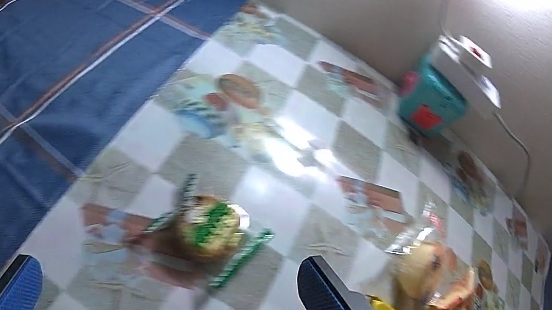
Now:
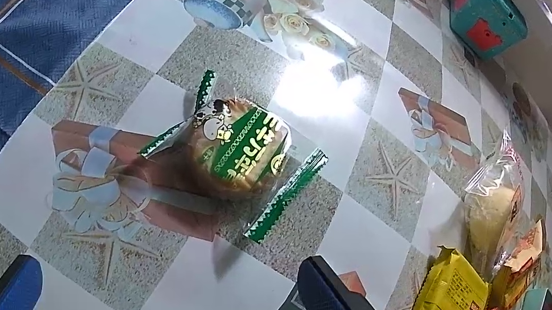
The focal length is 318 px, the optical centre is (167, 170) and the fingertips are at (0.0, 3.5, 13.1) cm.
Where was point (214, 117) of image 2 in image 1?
[193, 208]
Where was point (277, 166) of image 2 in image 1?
[236, 240]
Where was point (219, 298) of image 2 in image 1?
out of view
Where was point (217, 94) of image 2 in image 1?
[195, 191]
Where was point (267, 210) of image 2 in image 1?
[229, 269]
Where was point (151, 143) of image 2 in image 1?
[151, 223]
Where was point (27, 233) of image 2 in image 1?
[62, 280]
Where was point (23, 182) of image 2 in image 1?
[59, 244]
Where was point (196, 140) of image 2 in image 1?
[181, 223]
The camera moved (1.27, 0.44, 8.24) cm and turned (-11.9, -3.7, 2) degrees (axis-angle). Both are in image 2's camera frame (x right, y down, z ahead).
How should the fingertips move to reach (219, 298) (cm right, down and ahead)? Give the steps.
Same point in image 1: out of view, so can't triangulate
Depth ≈ 15.2 cm
Right of the camera ≈ 2.6 cm
Down from the camera ≈ 6.6 cm
From the fingertips = (right, down, depth) - fingertips = (2.6, 6.6, 15.2) - (0.0, 3.5, 13.1) = (2.6, 3.1, 2.1) cm
Between the fingers? no
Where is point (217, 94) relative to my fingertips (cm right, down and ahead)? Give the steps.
Same point in image 1: (195, 191)
Lens distortion: too large to triangulate
Depth ≈ 18.2 cm
Right of the camera ≈ 2.9 cm
Down from the camera ≈ -4.5 cm
From the fingertips = (right, down, depth) - fingertips = (2.9, -4.5, 18.2) - (0.0, 3.5, 13.1) = (2.9, -8.0, 5.1) cm
Between the fingers? no
